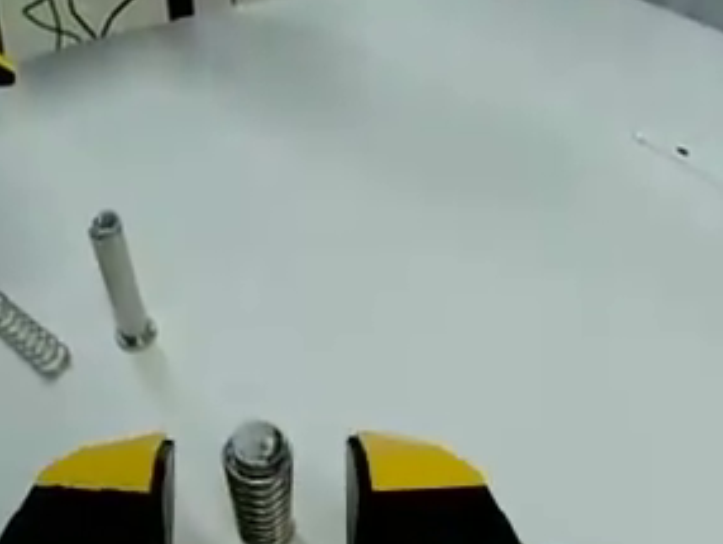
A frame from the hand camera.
What is the distance between pixel (398,115) and pixel (39,497), measured point to point? [m] Answer in JSON.

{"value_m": 0.331}

Is pixel (92,383) more distant from the camera than 0.09 meters? Answer in JSON.

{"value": true}

Do you see a sprung pin anywhere? Answer in JSON.

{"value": true}

